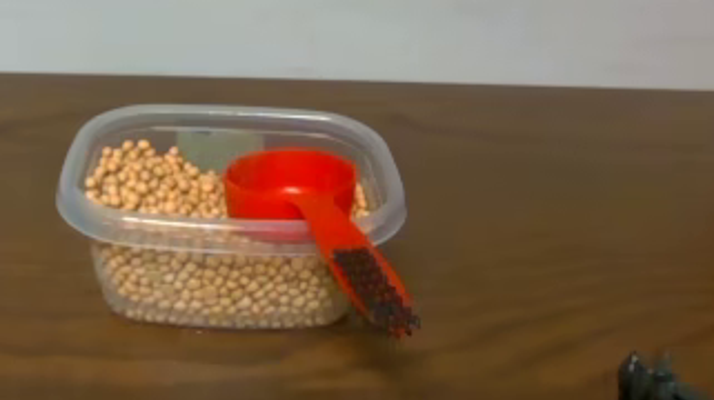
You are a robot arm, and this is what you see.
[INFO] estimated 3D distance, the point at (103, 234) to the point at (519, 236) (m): 0.259
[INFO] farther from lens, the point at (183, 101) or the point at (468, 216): point at (183, 101)
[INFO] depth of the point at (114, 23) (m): 0.557
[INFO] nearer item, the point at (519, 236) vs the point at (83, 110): point at (519, 236)
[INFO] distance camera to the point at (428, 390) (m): 0.334
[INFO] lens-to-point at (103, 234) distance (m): 0.290
